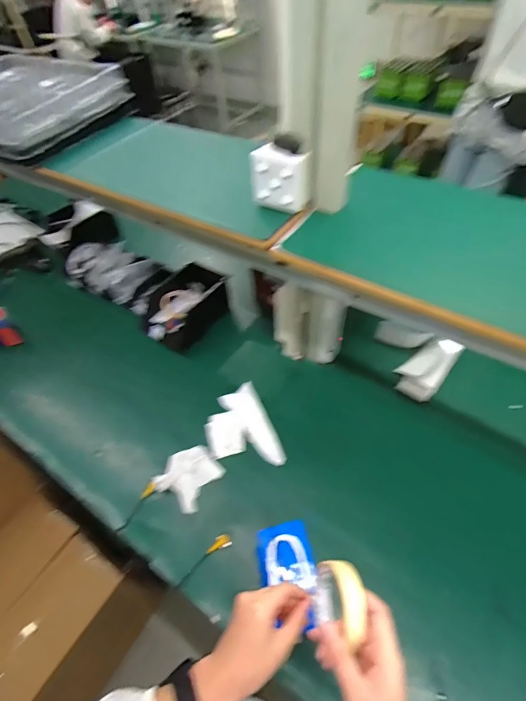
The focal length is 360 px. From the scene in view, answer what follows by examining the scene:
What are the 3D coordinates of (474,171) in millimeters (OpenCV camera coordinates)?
(1165, -987, 1999)

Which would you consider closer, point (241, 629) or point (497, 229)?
point (241, 629)

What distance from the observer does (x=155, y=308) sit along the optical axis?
106.5 cm

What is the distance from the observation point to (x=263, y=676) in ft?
1.28

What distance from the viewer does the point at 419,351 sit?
38.49 inches

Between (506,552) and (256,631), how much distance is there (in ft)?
1.63

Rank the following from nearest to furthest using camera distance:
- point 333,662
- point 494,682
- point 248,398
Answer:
point 333,662 → point 494,682 → point 248,398

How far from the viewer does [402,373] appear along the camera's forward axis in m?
0.94

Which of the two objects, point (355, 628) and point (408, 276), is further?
point (408, 276)

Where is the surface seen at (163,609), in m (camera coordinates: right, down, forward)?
(-0.360, 0.933, 1.308)

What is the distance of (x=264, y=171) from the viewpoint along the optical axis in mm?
588

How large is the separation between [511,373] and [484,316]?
22.5cm

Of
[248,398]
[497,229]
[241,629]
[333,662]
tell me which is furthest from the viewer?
[248,398]

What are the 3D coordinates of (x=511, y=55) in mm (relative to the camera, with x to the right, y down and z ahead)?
(1069, -1271, 1559)

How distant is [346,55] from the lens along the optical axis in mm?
481

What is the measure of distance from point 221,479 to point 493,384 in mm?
700

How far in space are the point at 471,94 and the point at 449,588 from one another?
215.2cm

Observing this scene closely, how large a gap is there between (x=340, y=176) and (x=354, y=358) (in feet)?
1.63

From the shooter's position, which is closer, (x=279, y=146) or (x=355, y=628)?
(x=355, y=628)

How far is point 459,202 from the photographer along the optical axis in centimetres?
71.8

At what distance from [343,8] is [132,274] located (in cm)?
94.9

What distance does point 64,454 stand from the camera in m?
0.88

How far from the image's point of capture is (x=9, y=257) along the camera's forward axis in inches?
57.10
